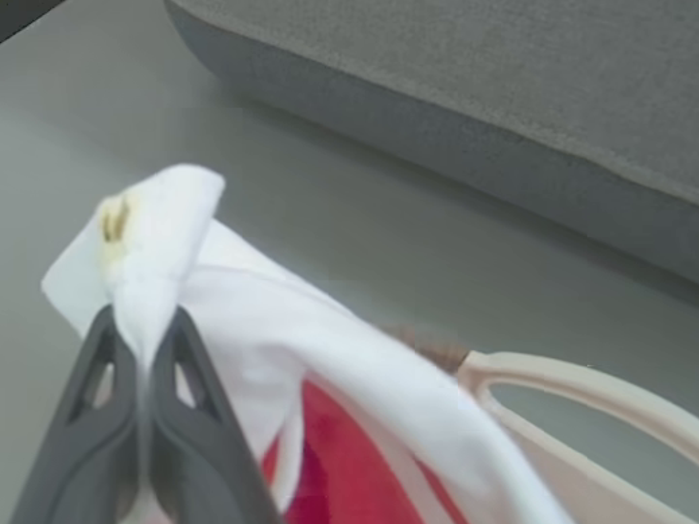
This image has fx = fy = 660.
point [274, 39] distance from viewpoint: 42 cm
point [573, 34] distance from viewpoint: 33 cm
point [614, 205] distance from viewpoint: 39 cm
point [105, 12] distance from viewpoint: 64 cm
